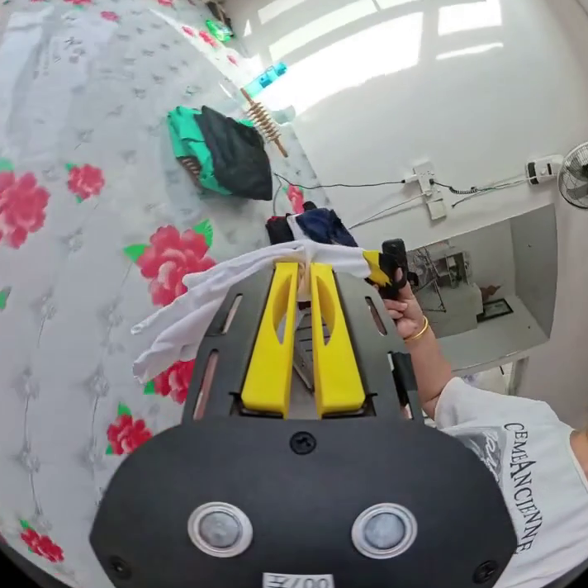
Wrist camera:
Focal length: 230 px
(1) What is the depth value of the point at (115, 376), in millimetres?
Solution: Its depth is about 277 mm.
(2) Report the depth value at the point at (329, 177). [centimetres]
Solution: Estimated at 112.2 cm.
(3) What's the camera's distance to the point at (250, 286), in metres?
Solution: Somewhere near 0.101 m.
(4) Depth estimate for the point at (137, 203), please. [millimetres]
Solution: Close to 368 mm.
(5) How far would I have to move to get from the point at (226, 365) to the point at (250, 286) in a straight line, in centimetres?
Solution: 3.8 cm or so.
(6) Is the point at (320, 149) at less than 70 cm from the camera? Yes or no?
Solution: no
